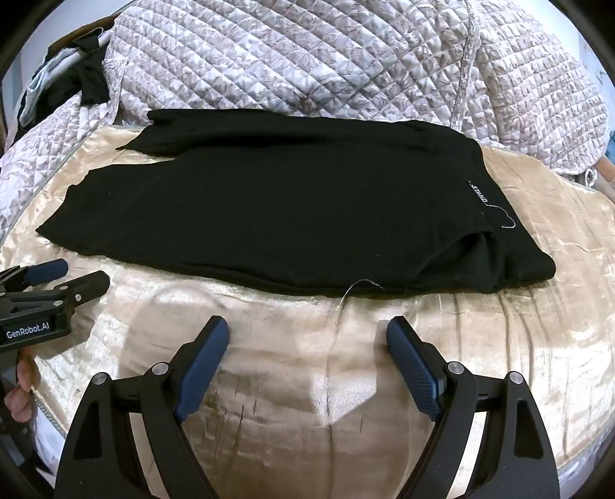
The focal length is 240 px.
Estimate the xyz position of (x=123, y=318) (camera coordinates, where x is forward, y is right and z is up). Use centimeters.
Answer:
(11.1, -11.3, -3.8)

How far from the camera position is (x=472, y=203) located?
17.1 cm

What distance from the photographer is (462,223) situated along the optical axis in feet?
0.473

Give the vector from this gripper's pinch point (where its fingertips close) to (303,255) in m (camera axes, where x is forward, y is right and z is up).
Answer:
(0.004, -0.002, 0.037)

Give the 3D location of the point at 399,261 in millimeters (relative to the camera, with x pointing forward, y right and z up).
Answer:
(121, 51, -2)

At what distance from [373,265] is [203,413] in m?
0.113

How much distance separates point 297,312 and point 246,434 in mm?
66

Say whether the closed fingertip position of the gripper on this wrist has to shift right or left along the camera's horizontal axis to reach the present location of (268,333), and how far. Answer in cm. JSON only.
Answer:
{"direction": "left", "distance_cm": 1.9}

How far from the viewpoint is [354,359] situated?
0.329ft

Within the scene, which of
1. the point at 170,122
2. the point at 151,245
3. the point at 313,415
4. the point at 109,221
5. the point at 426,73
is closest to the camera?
the point at 313,415

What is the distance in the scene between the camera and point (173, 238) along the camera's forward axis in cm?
14.7

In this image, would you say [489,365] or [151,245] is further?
[151,245]

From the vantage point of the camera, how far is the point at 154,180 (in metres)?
0.222

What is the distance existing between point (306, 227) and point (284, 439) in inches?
4.70

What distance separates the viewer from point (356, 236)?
0.460 feet

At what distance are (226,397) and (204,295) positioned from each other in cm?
6.0

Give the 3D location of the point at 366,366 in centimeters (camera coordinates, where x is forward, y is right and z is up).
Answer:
(9.8, 2.8, -5.0)

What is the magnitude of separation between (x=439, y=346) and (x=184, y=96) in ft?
1.806

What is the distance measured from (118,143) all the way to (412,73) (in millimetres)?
579

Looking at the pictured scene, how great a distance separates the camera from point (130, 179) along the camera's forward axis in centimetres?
24.1

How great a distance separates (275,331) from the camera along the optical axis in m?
0.111

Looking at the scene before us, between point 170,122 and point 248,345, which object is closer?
point 248,345

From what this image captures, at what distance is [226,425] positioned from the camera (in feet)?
0.260

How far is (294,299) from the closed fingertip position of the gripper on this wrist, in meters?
0.016

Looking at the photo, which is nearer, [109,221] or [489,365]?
[489,365]

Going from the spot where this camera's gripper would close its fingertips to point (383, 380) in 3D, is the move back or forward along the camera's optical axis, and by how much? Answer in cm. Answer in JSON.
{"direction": "back", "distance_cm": 3.7}

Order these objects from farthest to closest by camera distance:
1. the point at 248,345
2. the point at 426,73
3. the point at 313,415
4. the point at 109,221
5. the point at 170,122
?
1. the point at 170,122
2. the point at 426,73
3. the point at 109,221
4. the point at 248,345
5. the point at 313,415
